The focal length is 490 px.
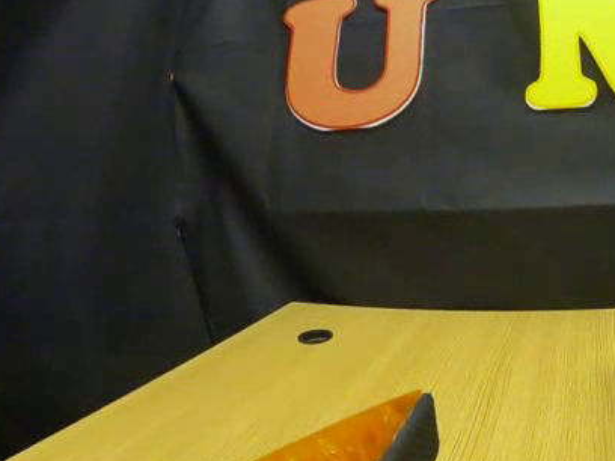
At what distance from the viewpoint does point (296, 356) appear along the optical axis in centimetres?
64.8

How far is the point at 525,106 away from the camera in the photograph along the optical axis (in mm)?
657

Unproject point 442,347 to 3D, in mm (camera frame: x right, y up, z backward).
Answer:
(166, -174, -597)

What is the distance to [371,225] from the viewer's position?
0.814 meters

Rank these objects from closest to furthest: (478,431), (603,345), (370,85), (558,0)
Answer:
(478,431)
(603,345)
(558,0)
(370,85)

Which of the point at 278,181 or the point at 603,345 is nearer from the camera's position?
the point at 603,345

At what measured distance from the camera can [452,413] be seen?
0.435m

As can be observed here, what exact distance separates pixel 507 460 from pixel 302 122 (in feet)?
2.323

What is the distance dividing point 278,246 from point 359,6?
0.520 m

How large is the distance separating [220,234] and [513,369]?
668mm

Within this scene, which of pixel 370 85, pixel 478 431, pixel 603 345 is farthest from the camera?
pixel 370 85

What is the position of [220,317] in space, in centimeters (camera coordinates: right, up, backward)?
(-20.5, -20.6, -104.6)

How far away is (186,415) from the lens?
1.696 feet

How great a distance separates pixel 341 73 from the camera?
0.830 metres

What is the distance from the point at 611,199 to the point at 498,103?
0.248 metres

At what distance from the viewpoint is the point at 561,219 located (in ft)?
2.062

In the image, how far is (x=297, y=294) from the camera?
95.5 cm

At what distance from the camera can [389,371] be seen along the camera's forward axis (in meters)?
0.556

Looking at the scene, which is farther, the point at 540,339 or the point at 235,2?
the point at 235,2

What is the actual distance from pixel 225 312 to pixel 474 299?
54.9 centimetres

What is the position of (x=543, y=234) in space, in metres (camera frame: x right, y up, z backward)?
(0.345, -0.008, -0.648)

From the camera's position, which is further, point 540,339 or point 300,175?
point 300,175

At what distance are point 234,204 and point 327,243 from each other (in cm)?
22.8
